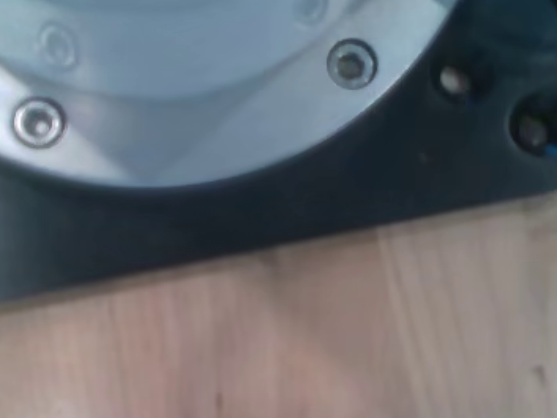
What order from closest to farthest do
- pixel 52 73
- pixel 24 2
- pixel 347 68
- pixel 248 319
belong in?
pixel 24 2 < pixel 52 73 < pixel 347 68 < pixel 248 319

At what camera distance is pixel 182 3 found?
99 mm

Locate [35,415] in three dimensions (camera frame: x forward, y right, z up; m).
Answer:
(0.169, -0.043, -0.037)

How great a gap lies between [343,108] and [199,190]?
0.03 metres

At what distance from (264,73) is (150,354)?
63 mm

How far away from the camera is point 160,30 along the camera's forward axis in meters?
0.11

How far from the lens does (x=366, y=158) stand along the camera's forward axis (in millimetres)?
162

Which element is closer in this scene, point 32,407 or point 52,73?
point 52,73

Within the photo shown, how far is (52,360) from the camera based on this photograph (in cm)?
17.0

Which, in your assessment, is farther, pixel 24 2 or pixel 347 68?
pixel 347 68

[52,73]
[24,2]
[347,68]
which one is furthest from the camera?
[347,68]

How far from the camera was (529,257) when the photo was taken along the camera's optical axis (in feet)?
0.59

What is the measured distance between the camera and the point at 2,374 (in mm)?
169

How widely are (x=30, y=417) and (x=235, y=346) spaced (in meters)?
0.04

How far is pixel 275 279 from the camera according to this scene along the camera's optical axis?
0.574ft

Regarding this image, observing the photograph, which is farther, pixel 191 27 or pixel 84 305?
pixel 84 305

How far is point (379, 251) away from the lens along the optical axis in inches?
6.98

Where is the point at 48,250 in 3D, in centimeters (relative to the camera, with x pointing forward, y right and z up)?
(16.9, -4.1, -0.7)

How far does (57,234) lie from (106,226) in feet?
0.05

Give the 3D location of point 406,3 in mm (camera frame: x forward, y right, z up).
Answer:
(136, 18, 28)

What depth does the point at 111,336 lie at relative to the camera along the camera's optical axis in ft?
0.56

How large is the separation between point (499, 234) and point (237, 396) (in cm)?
5.7

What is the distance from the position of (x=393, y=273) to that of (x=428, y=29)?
0.144ft
